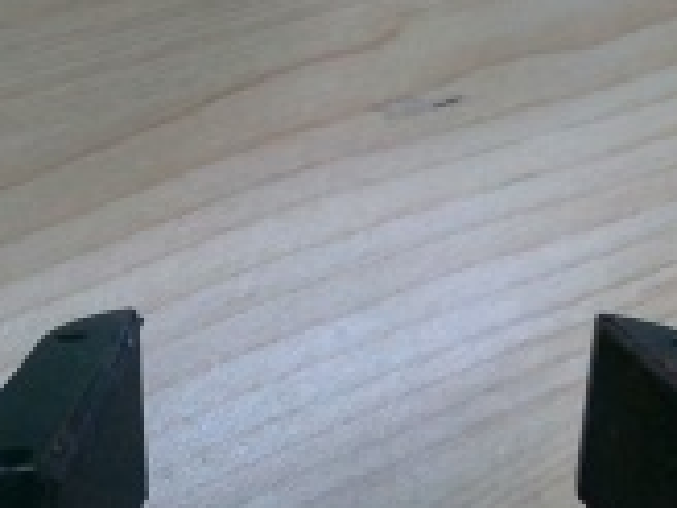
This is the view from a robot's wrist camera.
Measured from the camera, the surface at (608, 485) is 9 centimeters away.
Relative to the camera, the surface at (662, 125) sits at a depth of 19 centimeters.
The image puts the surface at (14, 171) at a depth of 15 centimeters.
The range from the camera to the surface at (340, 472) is 13 centimeters.
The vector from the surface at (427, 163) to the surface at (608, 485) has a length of 9 centimeters.
